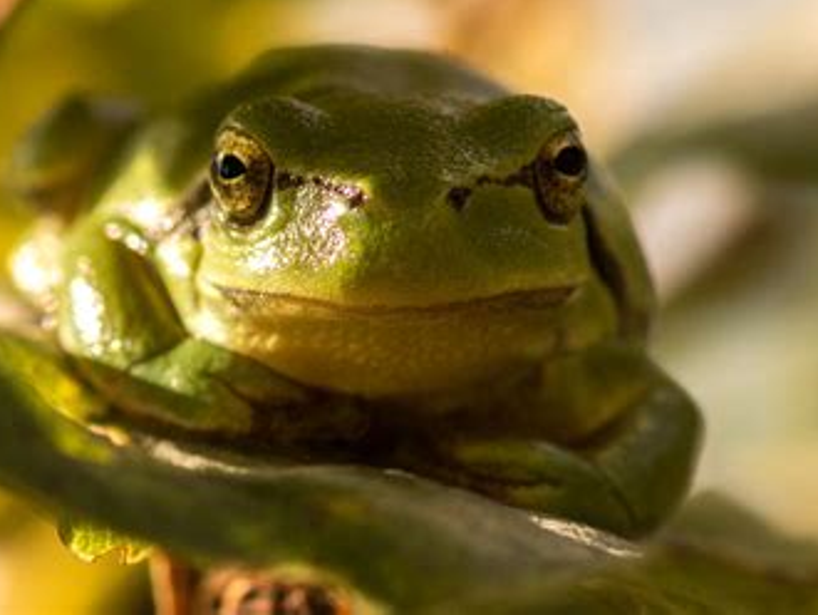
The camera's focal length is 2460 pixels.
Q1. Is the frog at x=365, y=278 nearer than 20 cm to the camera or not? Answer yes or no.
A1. Yes.

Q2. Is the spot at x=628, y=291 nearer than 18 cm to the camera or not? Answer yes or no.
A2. Yes.

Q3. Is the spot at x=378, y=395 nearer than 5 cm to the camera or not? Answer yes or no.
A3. No.

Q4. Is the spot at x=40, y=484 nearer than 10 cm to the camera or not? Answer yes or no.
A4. Yes.

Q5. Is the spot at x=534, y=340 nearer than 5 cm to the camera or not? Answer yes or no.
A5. No.

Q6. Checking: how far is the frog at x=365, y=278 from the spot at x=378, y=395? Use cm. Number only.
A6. 0.8

